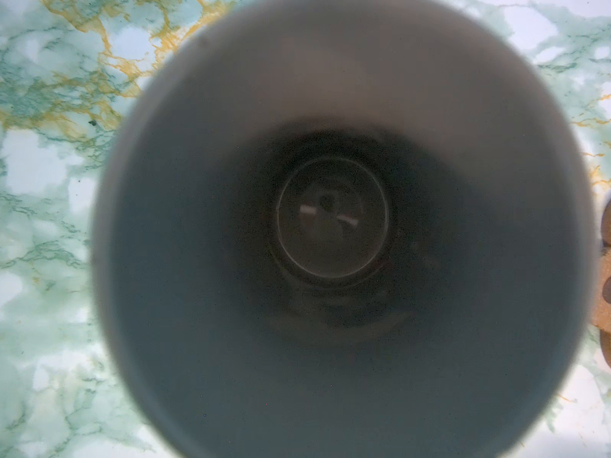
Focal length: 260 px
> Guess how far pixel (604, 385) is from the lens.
about 0.159 metres
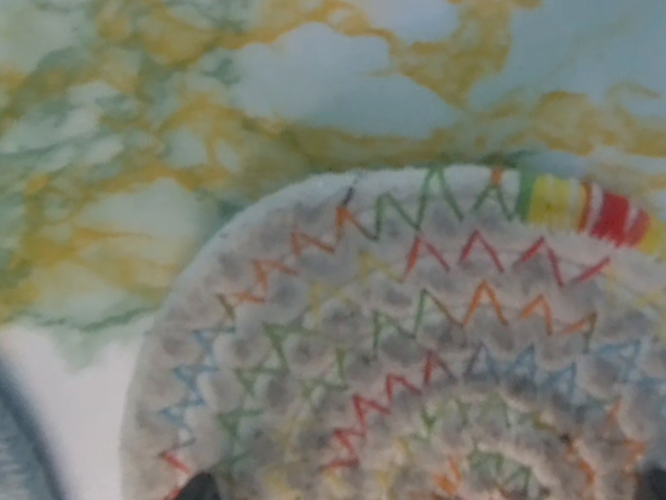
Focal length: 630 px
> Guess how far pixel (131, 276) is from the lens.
about 0.109 metres
